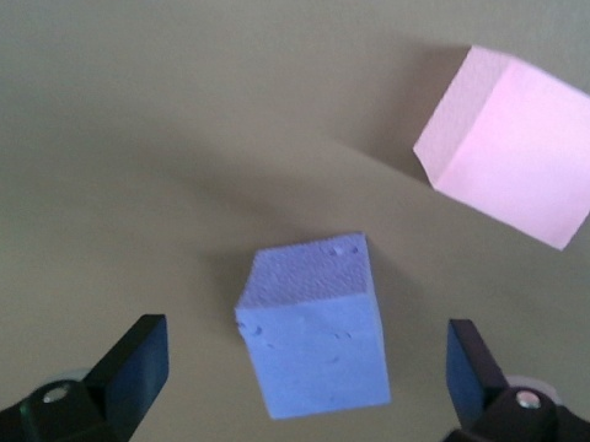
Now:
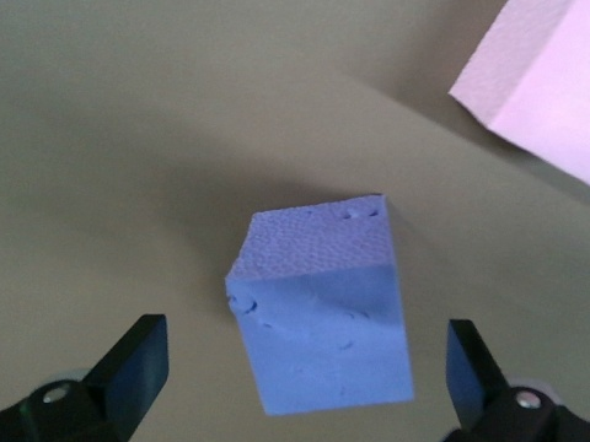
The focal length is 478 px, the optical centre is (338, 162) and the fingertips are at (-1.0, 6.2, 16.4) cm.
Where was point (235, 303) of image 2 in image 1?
[243, 328]
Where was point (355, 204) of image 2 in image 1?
[340, 242]
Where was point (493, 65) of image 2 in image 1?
[441, 133]
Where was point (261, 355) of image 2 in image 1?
[263, 368]
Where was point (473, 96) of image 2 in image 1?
[427, 157]
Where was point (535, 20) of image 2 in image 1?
[469, 100]
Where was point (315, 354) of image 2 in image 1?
[309, 368]
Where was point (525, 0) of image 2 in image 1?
[465, 80]
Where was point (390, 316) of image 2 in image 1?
[368, 335]
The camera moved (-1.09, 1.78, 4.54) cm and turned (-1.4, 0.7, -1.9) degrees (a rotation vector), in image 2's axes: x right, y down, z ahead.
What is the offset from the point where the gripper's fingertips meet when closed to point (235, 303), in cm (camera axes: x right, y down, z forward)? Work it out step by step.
Match in image 1: (243, 328)
Lens distortion: small
Without the rotation = (243, 328) rotated by (1.4, -0.7, 1.9) degrees = (232, 312)
Shift in y = 312 - 303 = 9 px, too small to triangulate
Estimated depth ~ 15.8 cm
Right of the camera = (x - centre x) * depth / focal length = (235 - 338) * 15.8 / 478 = -3.4 cm
Down from the camera = (y - centre y) * depth / focal length = (303 - 162) * 15.8 / 478 = 4.7 cm
Offset = (right, down, depth) - fingertips = (-3.4, 4.7, 15.8) - (-1.0, 6.2, 16.4) = (-2.4, -1.5, -0.6) cm
Between the fingers? maybe
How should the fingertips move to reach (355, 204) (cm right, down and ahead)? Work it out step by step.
Match in image 1: (340, 242)
Lens distortion: small
Without the rotation = (340, 242) rotated by (1.4, -0.7, 1.9) degrees = (332, 230)
Shift in y = 230 - 204 = 26 px
Pixels from centre = 230 - 162 = 68 px
Depth = (focal length * move down - pixels from centre * move ahead) / shift = (478 * 1.78 - 68 * 4.54) / 26 = (850.84 - 308.72) / 26 = 542.12 / 26 = 20.9 cm
Right of the camera = (x - centre x) * depth / focal length = (355 - 338) * 20.9 / 478 = 0.7 cm
Down from the camera = (y - centre y) * depth / focal length = (204 - 162) * 20.9 / 478 = 1.8 cm
Offset = (right, down, depth) - fingertips = (0.7, 1.8, 20.9) - (-1.0, 6.2, 16.4) = (1.7, -4.4, 4.5) cm
Between the fingers? no
